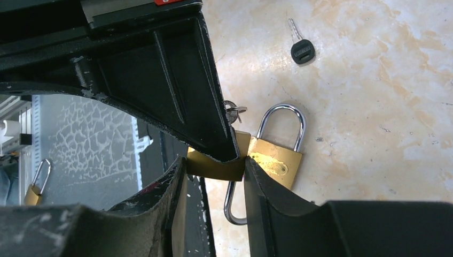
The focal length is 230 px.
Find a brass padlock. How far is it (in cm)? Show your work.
Location: (279, 160)
Edges: (257, 134), (298, 150)
Size in the image = √((298 - 257)² + (150 - 134)²) = 44 px
Physical size ≈ 5.4 cm
Depth = focal length × physical size / size in the image = 230 × 5.4 / 44 = 28.2 cm
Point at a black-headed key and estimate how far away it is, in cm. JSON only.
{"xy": [302, 49], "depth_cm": 27.3}
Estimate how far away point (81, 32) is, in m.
0.10
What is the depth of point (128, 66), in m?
0.11
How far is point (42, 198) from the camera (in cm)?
54.3
